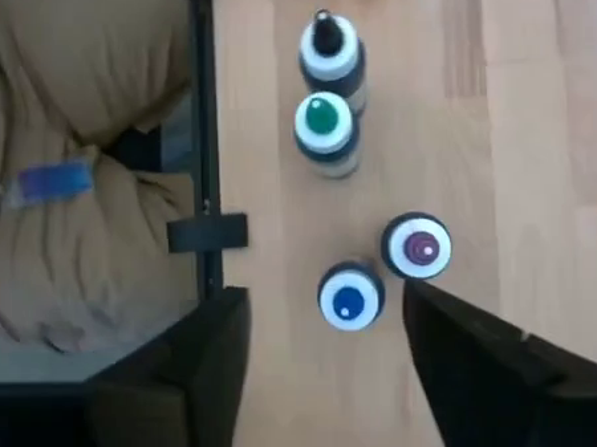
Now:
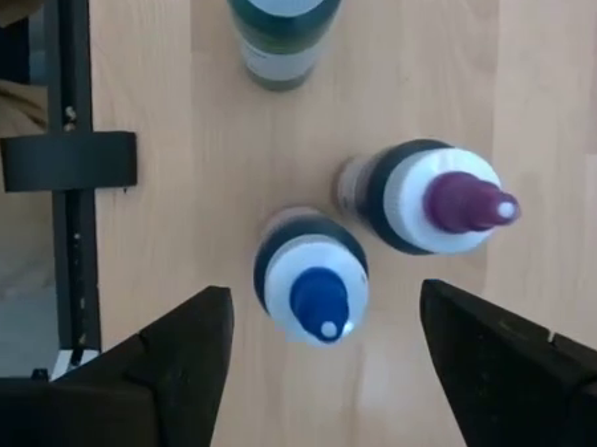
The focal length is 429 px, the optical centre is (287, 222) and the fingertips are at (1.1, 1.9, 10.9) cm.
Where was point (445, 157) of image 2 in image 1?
[412, 224]
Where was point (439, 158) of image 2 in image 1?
[409, 225]
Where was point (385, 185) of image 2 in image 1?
[387, 240]
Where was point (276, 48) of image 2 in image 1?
[327, 164]
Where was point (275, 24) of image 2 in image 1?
[323, 156]
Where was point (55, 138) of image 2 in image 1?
[198, 219]
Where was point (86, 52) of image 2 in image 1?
[216, 166]
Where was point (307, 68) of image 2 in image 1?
[351, 168]
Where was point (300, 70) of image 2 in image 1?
[347, 170]
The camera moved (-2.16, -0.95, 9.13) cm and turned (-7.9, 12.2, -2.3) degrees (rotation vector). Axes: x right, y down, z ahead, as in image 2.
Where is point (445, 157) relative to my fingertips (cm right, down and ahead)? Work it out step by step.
Same point in image 1: (412, 224)
Lens distortion: small
Without the rotation = (412, 224) rotated by (7.9, -12.2, 2.3) degrees = (319, 168)
Parallax in x = 319 - 445 = -126 px
Pixels from centre = 319 - 287 = 32 px
Depth = (focal length * move right - pixels from centre * move ahead) / parallax = (429 * (-2.16) - 32 * 9.13) / (-126) = (-926.64 - 292.16) / (-126) = -1218.8 / (-126) = 9.7 cm
Right of the camera = (x - centre x) * depth / focal length = (445 - 287) * 9.7 / 429 = 3.6 cm
Down from the camera = (y - centre y) * depth / focal length = (157 - 222) * 9.7 / 429 = -1.5 cm
From the fingertips = (right, down, depth) - fingertips = (3.6, -1.5, 9.7) - (1.1, 1.9, 10.9) = (2.5, -3.4, -1.2) cm
Is that point where the fingertips would close? no
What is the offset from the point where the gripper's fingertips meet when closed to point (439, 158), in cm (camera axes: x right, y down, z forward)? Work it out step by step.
Same point in image 1: (409, 225)
Lens distortion: small
Without the rotation = (409, 225) rotated by (7.9, -12.2, 2.3) degrees = (316, 169)
Parallax in x = 316 - 439 = -123 px
Pixels from centre = 316 - 287 = 29 px
Depth = (focal length * move right - pixels from centre * move ahead) / parallax = (429 * (-2.16) - 29 * 9.13) / (-123) = (-926.64 - 264.77) / (-123) = -1191.41 / (-123) = 9.7 cm
Right of the camera = (x - centre x) * depth / focal length = (439 - 287) * 9.7 / 429 = 3.4 cm
Down from the camera = (y - centre y) * depth / focal length = (158 - 222) * 9.7 / 429 = -1.4 cm
From the fingertips = (right, down, depth) - fingertips = (3.4, -1.4, 9.7) - (1.1, 1.9, 10.9) = (2.3, -3.3, -1.2) cm
Is that point where the fingertips would close? no
